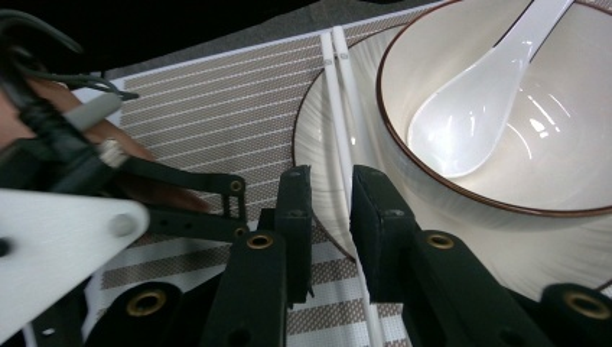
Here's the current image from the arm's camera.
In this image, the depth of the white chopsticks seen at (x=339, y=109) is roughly 0.191 m.
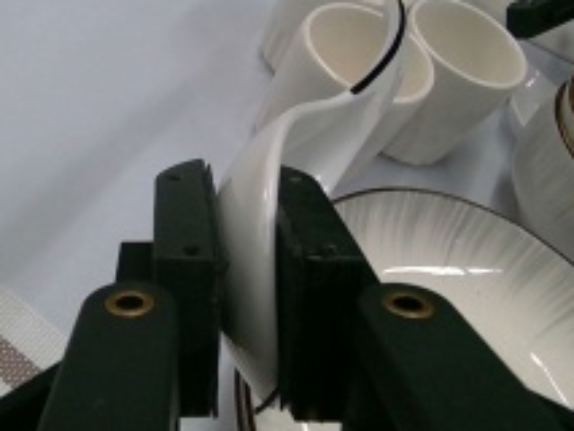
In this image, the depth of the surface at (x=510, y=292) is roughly 0.278 m.
